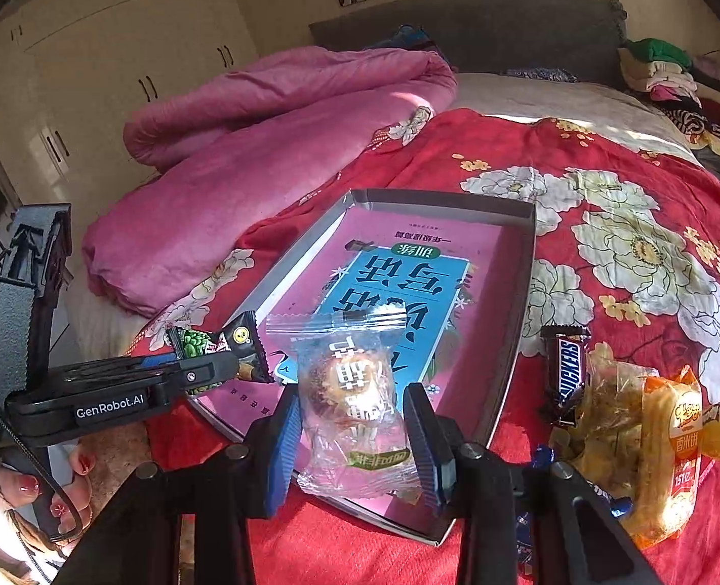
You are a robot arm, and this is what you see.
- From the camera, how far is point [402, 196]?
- Roughly 0.351 m.
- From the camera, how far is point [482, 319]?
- Roughly 0.229 m.
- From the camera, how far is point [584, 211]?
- Roughly 0.283 m.
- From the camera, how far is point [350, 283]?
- Roughly 0.296 m.
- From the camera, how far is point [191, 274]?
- Roughly 0.388 m.
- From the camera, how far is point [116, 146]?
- Roughly 1.448 m.
